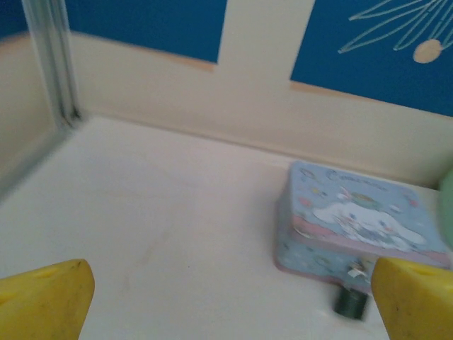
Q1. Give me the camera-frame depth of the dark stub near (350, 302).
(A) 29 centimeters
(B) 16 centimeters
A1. (A) 29 centimeters

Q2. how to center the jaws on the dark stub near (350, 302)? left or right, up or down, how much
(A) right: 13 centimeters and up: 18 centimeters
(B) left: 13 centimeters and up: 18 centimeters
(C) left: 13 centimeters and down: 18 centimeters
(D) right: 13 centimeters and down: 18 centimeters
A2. (D) right: 13 centimeters and down: 18 centimeters

